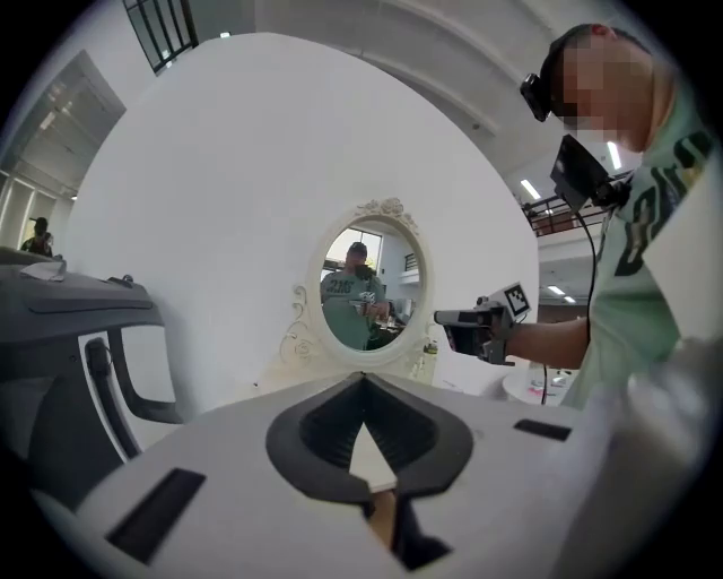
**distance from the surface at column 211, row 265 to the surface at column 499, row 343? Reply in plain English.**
Taking depth into account, the surface at column 211, row 265 and the surface at column 499, row 343 are 35.0 in apart.

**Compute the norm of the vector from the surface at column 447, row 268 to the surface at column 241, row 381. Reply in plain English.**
distance from the surface at column 447, row 268 to the surface at column 241, row 381 is roughly 41.1 in

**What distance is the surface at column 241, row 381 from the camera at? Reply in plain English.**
Along the camera's viewing axis, the surface at column 241, row 381 is 21.3 in out.

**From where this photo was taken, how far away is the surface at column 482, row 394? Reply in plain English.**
From the lens, the surface at column 482, row 394 is about 35.5 in away.

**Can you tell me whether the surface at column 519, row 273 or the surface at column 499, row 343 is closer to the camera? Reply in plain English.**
Of the surface at column 499, row 343 and the surface at column 519, row 273, the one nearer the lens is the surface at column 499, row 343.

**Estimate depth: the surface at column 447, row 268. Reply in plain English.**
The distance from the camera to the surface at column 447, row 268 is 31.1 in.

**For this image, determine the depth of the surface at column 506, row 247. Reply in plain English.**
The surface at column 506, row 247 lies at roughly 38.4 in from the camera.

